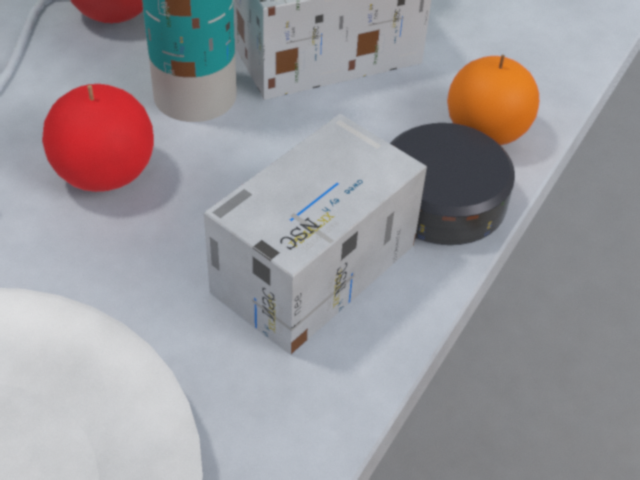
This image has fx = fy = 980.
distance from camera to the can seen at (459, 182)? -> 61.1 centimeters
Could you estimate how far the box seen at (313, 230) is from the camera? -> 53.0 centimeters
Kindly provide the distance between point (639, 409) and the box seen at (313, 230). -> 117.4 centimeters
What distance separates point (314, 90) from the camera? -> 71.8 centimeters
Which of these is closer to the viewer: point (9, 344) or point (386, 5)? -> point (9, 344)
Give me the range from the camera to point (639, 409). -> 155.1 centimeters
